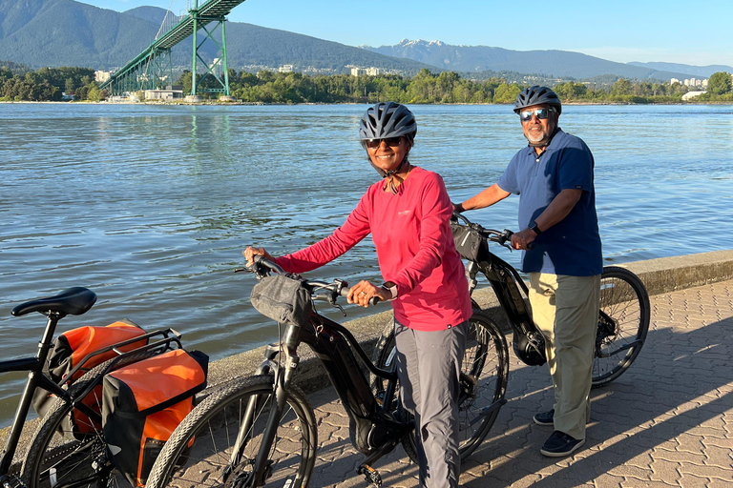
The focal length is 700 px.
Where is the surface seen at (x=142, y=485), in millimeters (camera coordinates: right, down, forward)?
(-854, 923, 2652)

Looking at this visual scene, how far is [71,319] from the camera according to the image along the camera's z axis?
687 cm

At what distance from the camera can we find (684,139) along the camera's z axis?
4041cm

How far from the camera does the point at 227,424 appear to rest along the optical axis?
276 cm

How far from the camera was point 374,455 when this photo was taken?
322 centimetres

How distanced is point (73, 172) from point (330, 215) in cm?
1098

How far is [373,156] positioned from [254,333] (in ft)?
13.4

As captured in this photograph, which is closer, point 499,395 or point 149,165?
point 499,395

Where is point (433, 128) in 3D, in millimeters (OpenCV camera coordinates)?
(5309, -9150, 54844)

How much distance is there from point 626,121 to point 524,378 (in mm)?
70793

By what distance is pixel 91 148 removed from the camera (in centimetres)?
3027

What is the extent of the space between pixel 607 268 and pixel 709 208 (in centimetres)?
1250

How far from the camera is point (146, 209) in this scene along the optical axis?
14.2m

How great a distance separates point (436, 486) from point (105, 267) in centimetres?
708

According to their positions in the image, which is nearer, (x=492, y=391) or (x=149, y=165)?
(x=492, y=391)

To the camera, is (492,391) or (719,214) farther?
(719,214)

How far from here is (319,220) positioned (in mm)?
12953

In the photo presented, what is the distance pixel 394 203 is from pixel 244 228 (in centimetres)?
948

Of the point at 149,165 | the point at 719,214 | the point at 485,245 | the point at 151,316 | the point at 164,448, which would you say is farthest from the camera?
the point at 149,165

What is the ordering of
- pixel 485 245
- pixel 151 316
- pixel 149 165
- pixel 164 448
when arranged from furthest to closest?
pixel 149 165 → pixel 151 316 → pixel 485 245 → pixel 164 448

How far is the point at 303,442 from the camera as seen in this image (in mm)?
3055

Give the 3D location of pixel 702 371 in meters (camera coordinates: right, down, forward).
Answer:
(2.40, 0.91, 4.96)

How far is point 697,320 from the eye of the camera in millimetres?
6062
